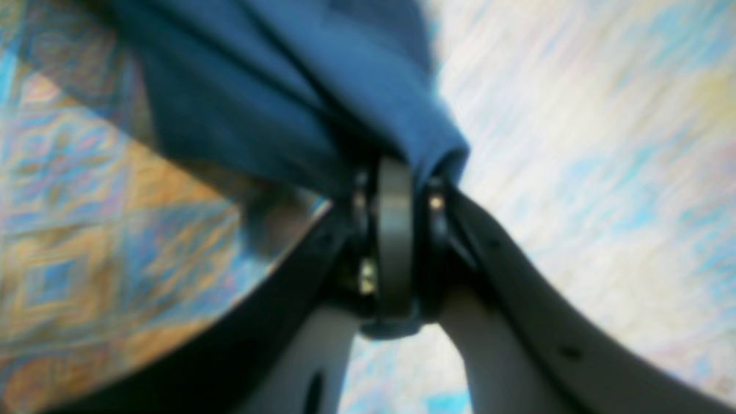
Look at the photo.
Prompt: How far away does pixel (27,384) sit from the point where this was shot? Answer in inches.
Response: 11.3 inches

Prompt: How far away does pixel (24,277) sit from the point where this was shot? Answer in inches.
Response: 12.0 inches

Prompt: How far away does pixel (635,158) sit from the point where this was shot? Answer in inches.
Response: 14.2 inches

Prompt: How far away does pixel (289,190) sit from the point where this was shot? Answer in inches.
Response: 13.1 inches

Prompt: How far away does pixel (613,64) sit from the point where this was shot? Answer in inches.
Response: 15.5 inches

